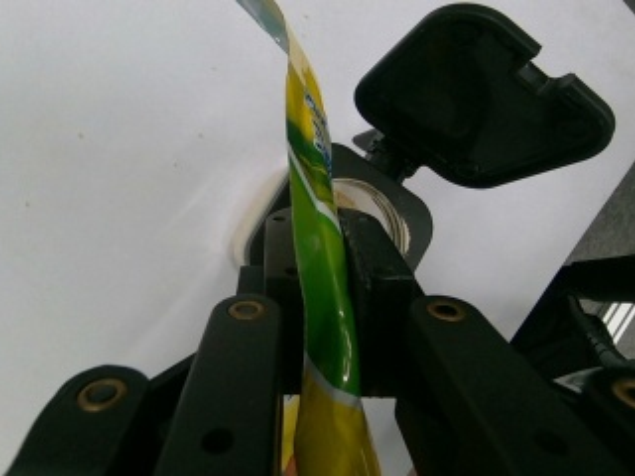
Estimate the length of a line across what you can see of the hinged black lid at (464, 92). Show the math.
Real size ≈ 7.2 cm
Edges: (403, 39), (553, 169)
Size in pixels = √((553 - 403)² + (169 - 39)²) = 198 px
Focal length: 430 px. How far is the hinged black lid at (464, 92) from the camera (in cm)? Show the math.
Depth = focal length × real size / size in pixels = 430 × 7.2 / 198 = 15.6 cm
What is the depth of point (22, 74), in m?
0.238
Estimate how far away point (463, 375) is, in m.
0.061
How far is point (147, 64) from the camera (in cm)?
25.3
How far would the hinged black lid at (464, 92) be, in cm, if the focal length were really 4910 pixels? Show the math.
Depth = focal length × real size / size in pixels = 4910 × 7.2 / 198 = 178.5 cm
